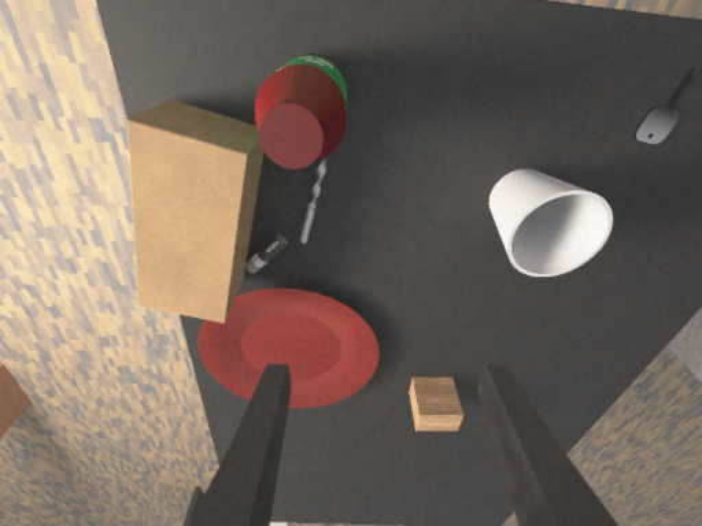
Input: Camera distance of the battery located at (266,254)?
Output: ~34.2 centimetres
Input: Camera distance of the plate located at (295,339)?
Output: ~42.7 centimetres
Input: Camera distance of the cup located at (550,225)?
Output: ~31.0 centimetres
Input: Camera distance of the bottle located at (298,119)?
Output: ~15.6 centimetres
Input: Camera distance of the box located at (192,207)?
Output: ~25.2 centimetres
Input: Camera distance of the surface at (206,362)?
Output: ~43.2 centimetres
